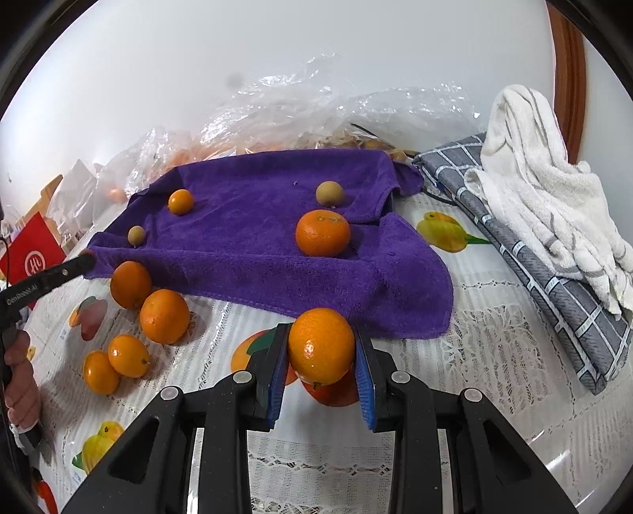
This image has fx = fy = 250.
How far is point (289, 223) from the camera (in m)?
0.225
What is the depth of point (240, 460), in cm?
4.3
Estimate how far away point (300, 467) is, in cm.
9.2
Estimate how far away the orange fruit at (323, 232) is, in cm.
18.6
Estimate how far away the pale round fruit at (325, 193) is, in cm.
24.1
